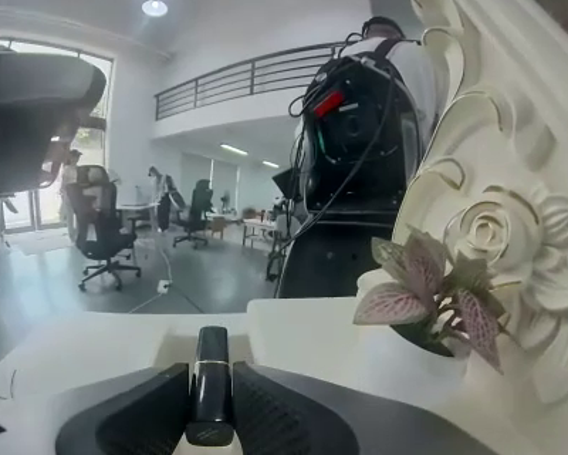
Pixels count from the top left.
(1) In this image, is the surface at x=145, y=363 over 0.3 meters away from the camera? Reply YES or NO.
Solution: NO.
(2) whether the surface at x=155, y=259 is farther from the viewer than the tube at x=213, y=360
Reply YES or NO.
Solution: YES.
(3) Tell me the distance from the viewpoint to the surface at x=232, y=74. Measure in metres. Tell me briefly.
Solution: It's about 3.81 meters away.
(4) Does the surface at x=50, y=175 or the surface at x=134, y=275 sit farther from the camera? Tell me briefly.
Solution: The surface at x=134, y=275 is further away.
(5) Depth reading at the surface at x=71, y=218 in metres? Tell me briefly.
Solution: The surface at x=71, y=218 sits about 1.32 meters away.
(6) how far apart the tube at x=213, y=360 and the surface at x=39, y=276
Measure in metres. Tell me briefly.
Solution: Roughly 2.92 meters.
